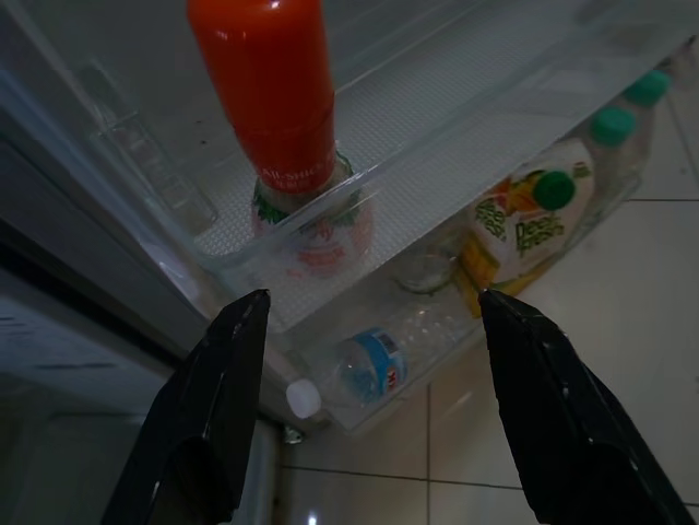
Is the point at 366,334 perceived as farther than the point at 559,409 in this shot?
Yes

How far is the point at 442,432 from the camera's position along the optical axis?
735mm

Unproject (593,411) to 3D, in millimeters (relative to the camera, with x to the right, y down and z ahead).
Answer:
(38, 24, 70)

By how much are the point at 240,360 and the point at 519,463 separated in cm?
6.0

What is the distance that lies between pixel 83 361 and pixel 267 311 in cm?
28.6

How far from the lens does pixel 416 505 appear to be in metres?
0.698

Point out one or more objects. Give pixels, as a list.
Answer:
- red-capped bottle [289,142]

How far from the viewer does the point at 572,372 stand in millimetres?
77

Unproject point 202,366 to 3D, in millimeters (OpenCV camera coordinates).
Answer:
(-27, 19, 79)

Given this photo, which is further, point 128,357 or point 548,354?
point 128,357

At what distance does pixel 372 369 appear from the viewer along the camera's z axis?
1.279 ft

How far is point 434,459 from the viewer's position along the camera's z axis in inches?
28.39

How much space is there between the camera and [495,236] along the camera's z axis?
34.4 cm

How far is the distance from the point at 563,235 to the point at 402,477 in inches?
20.60

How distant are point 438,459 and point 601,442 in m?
0.724

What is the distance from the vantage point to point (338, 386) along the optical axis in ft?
1.298

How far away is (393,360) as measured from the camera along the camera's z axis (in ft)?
1.315
